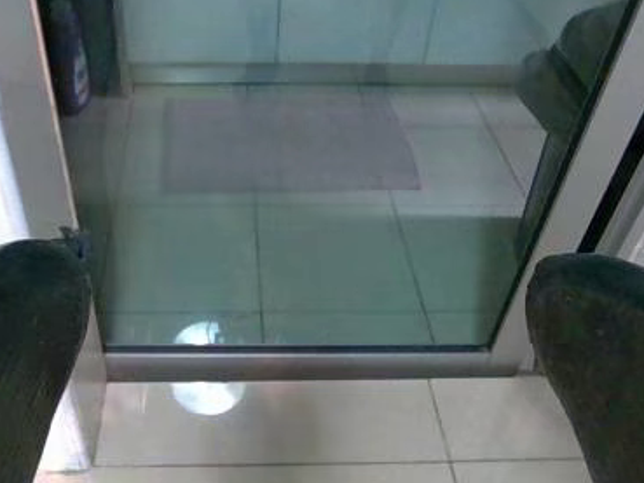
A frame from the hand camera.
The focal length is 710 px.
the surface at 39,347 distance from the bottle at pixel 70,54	0.695 meters
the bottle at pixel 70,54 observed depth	0.702 meters
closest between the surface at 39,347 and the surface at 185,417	The surface at 39,347
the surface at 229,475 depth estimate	0.905 meters
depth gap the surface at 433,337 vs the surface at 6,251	0.979 meters
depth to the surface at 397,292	0.996 meters
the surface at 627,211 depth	0.902 meters
